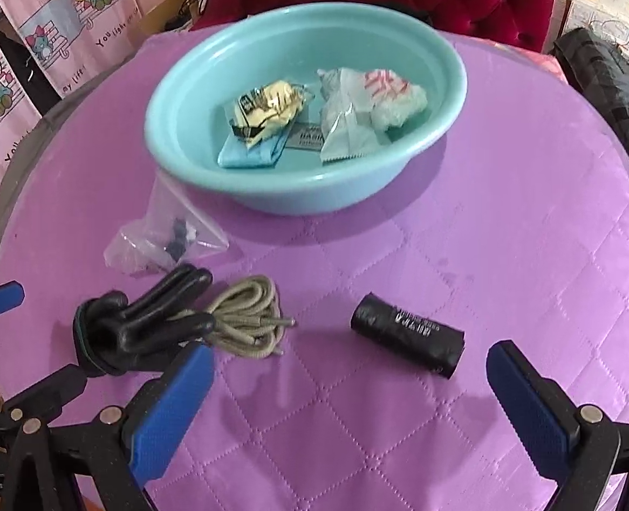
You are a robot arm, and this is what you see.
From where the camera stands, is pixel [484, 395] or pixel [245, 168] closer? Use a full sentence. From the camera's viewpoint, the closer of pixel [484, 395] and pixel [245, 168] is pixel [484, 395].
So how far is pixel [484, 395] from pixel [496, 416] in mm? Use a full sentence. Going straight from pixel [484, 395] to pixel [496, 416] covers 19 mm.
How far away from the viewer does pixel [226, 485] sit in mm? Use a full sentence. Relative to the camera, pixel [226, 485] sits at a depth of 197 mm.
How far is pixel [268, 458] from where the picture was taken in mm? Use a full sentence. The range from the camera to pixel [268, 458] is 203 mm.
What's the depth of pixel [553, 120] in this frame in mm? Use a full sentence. The range from the camera to pixel [553, 120] is 288 mm.
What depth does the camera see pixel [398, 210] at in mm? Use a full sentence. Pixel [398, 210] is at a depth of 271 mm.
